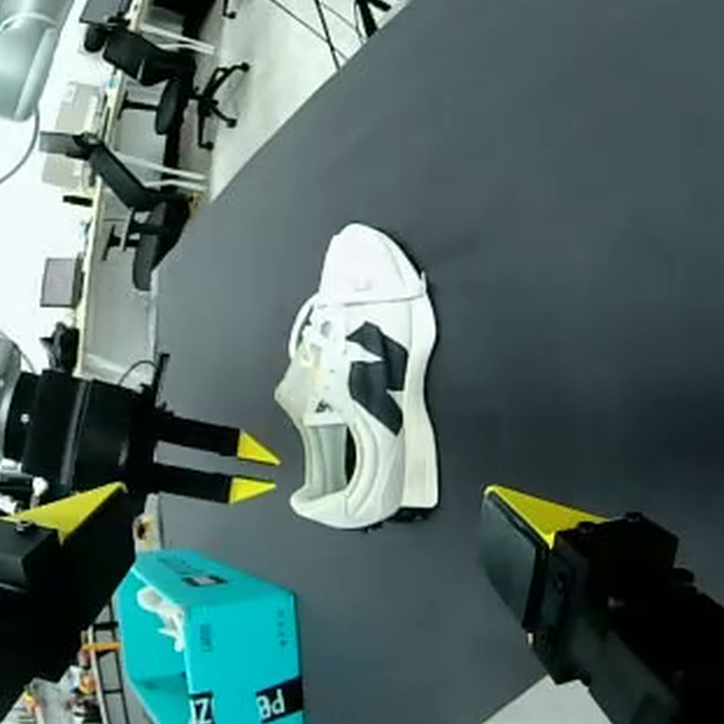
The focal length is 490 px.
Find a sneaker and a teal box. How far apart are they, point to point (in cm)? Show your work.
Sneaker: at (350, 392), depth ≈ 40.2 cm
Teal box: at (222, 694), depth ≈ 46.3 cm
Gap in the image plane ≈ 42.9 cm
Depth gap = 46.3 - 40.2 = 6.1 cm
Distance = √(gap in the image plane² + depth gap²) = √(42.9² + 6.1²) = 43.3 cm
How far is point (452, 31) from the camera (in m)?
0.452
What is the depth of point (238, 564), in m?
0.704
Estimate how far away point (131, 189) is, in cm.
240.2
